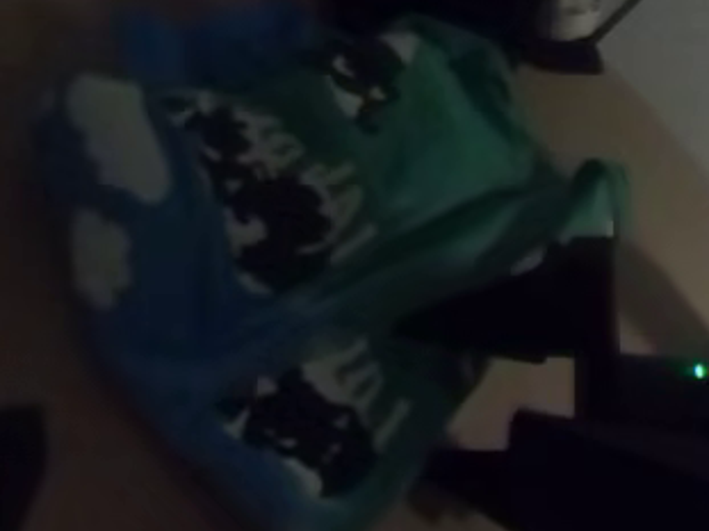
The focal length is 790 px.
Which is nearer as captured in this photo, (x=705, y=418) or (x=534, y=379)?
(x=705, y=418)

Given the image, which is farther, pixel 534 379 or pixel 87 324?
pixel 534 379

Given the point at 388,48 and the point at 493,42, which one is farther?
the point at 493,42

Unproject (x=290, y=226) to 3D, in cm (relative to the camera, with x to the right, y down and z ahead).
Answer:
(-3.0, -1.8, 37.5)

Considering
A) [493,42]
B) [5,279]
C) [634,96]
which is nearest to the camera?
[5,279]

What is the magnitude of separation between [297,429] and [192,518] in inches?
2.31

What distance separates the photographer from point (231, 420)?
0.32 metres

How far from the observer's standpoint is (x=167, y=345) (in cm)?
32.3

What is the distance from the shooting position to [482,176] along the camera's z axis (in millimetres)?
447

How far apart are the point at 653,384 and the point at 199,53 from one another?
0.27m

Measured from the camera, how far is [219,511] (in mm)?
322

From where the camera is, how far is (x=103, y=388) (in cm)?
32.1

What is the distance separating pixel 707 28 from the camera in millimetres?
1297

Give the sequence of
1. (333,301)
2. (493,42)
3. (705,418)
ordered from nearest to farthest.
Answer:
(705,418) → (333,301) → (493,42)

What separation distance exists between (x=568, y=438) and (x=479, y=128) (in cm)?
38.6

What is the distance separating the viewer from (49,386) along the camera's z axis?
30.8 centimetres

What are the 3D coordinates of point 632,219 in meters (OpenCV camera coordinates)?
(0.234, -0.036, 0.632)

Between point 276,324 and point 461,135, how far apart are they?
0.17m

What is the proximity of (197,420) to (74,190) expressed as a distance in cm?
11.2

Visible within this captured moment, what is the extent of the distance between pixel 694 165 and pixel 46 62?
25.49 inches

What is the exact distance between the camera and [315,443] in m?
0.33

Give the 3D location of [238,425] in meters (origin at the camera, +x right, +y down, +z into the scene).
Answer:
(-0.048, 0.067, 0.322)

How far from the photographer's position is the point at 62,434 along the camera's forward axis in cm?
30.1
